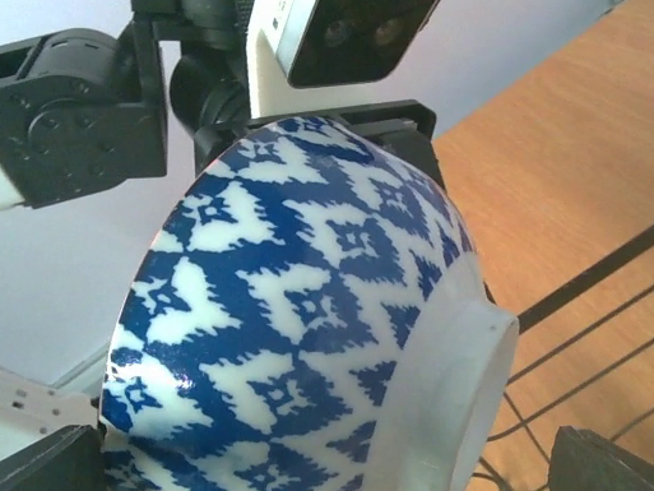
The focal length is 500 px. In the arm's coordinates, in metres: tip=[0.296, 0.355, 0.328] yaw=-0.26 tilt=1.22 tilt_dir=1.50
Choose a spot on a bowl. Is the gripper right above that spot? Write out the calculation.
Bowl: pixel (306, 346)
Going straight down, the gripper lands at: (329, 455)
Gap right in the image ≈ 0.008 m (as if seen from straight overhead; perspective puts the point's pixel left of the landing spot)
Gap up in the image ≈ 0.008 m
Image right, in the arm's axes = (cos(yaw), sin(yaw)) = (cos(-0.26), sin(-0.26)) = (0.966, -0.257)
Image up, in the arm's axes = (-sin(yaw), cos(yaw)) = (0.257, 0.966)
Move = gap right × image right + gap up × image up = 0.008 × (0.966, -0.257) + 0.008 × (0.257, 0.966) = (0.010, 0.006) m
Target = tip + move = (0.296, 0.355) + (0.010, 0.006) = (0.306, 0.361) m
Distance to move = √(0.010² + 0.006²) = 0.012 m
Lined up (within 0.02 m)? 0.012 < 0.02, so yes
